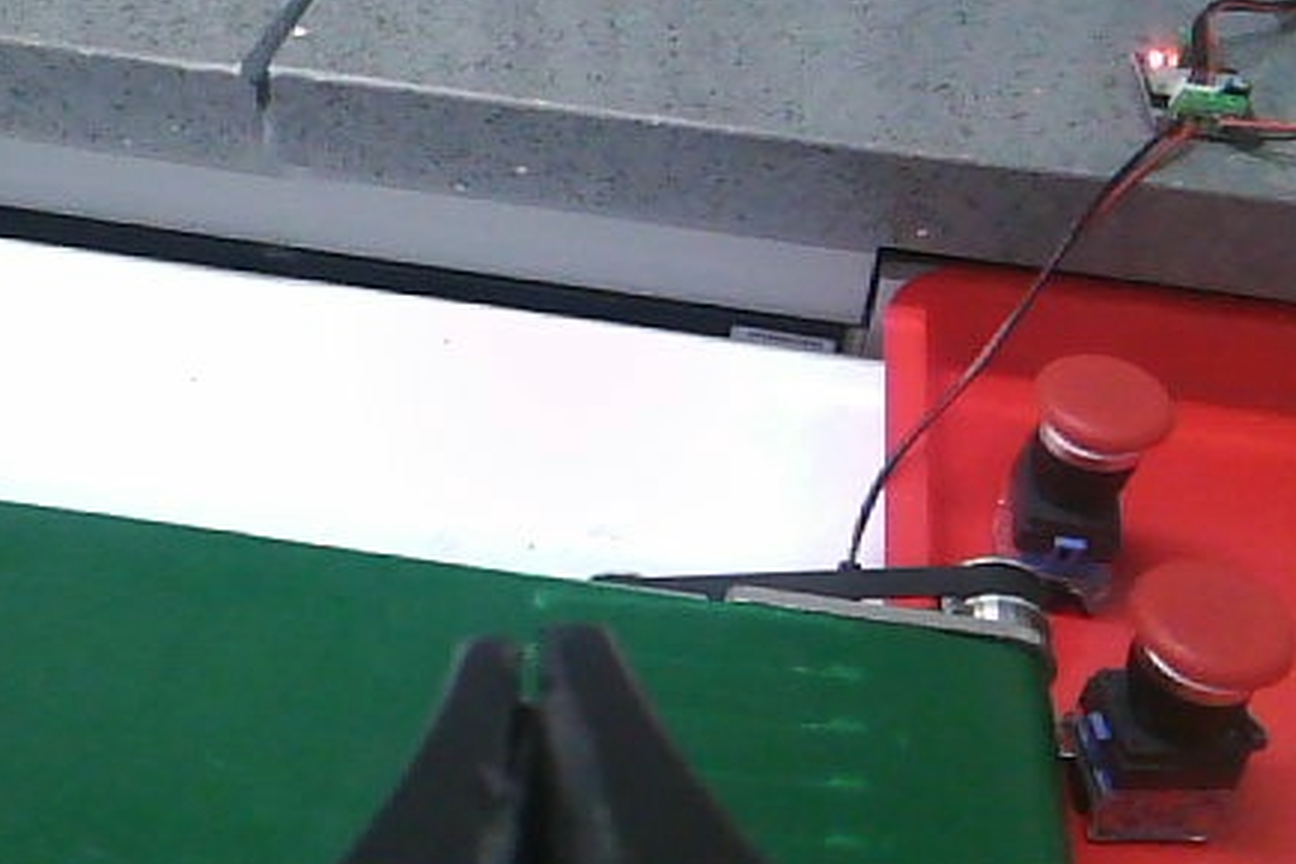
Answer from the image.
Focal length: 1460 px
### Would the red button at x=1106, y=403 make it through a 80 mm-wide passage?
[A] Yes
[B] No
A

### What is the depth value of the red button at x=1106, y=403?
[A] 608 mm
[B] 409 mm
B

